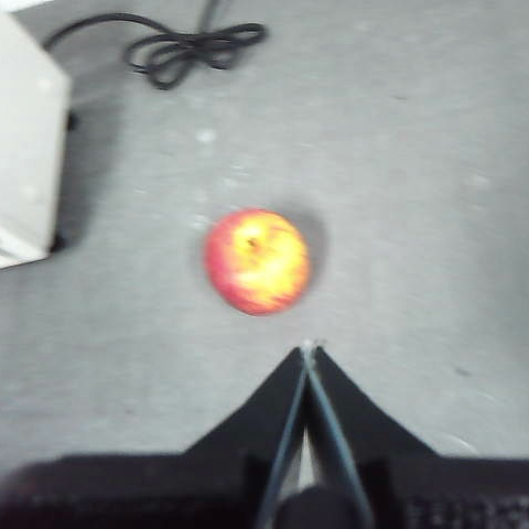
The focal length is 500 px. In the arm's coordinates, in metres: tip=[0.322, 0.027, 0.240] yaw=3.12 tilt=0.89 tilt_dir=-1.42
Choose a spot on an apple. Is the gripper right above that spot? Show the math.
Apple: at (258, 261)
Where the gripper would land: (376, 463)
Gap right in the picture: about -0.069 m
Gap up in the picture: about 0.122 m
Picture right, in the arm's axes = (cos(yaw), sin(yaw)) = (cos(3.12), sin(3.12)) = (-1.000, 0.022)
Picture up, in the arm's axes = (-sin(yaw), cos(yaw)) = (-0.022, -1.000)
Move = gap right * picture right + gap up * picture up = -0.069 * (-1.000, 0.022) + 0.122 * (-0.022, -1.000) = (0.066, -0.124) m
Target = tip + move = (0.322, 0.027) + (0.066, -0.124) = (0.388, -0.097) m
Length of the move = sqrt(0.066^2 + (-0.124)^2) = 0.140 m
Lined up (within 0.02 m)? 0.140 >= 0.02, so no
